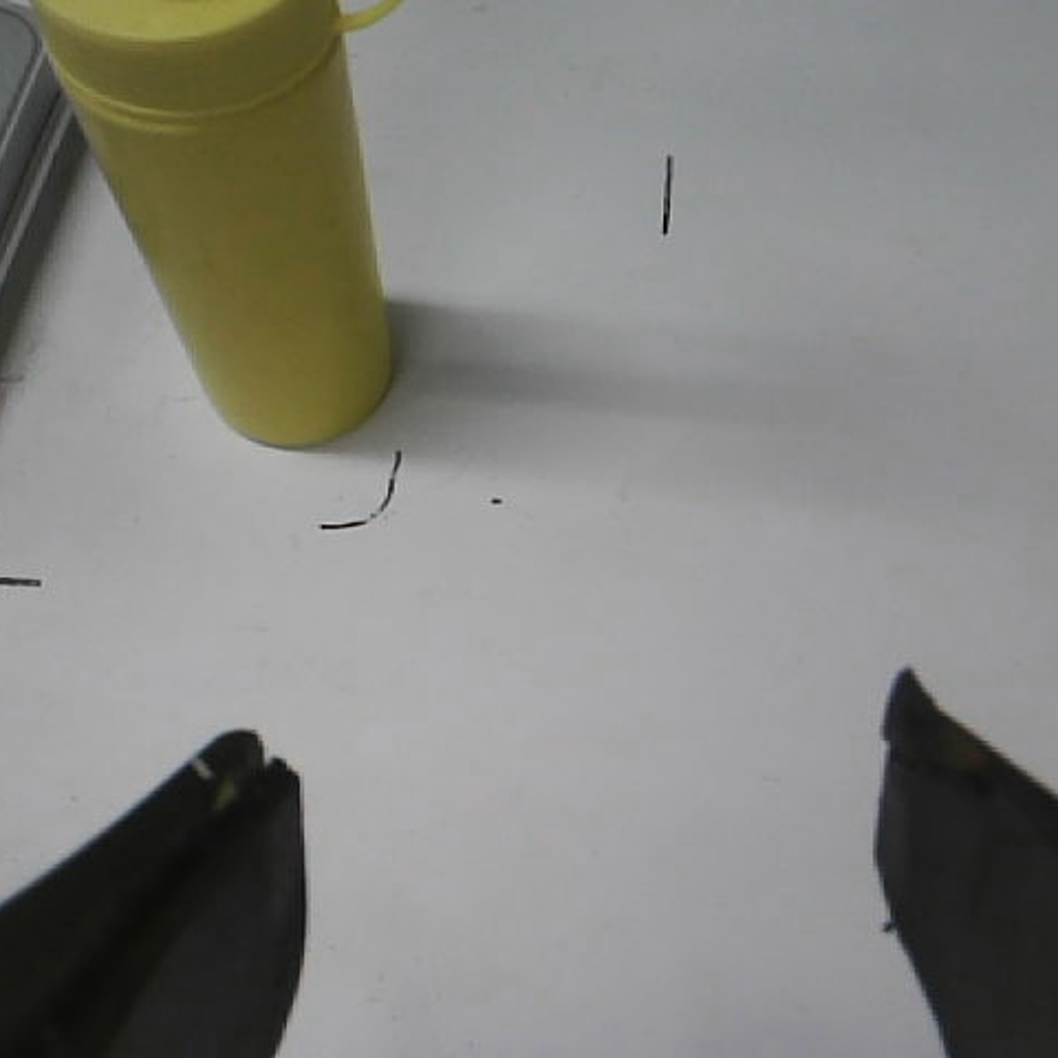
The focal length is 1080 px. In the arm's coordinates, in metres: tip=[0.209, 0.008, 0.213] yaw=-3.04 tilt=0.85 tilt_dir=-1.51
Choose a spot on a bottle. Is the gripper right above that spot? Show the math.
Bottle: pixel (212, 104)
Spot straight below the gripper: (562, 976)
Error right in the image: about -0.074 m
Error up in the image: about 0.156 m
Image right, in the arm's axes = (cos(yaw), sin(yaw)) = (cos(-3.04), sin(-3.04)) = (-0.995, -0.101)
Image up, in the arm's axes = (-sin(yaw), cos(yaw)) = (0.101, -0.995)
Move = error right * image right + error up * image up = -0.074 * (-0.995, -0.101) + 0.156 * (0.101, -0.995) = (0.089, -0.148) m
New position = tip + move = (0.209, 0.008) + (0.089, -0.148) = (0.298, -0.140) m
Distance to move = sqrt(0.089^2 + (-0.148)^2) = 0.173 m
Lined up (within 0.02 m)? 0.173 >= 0.02, so no
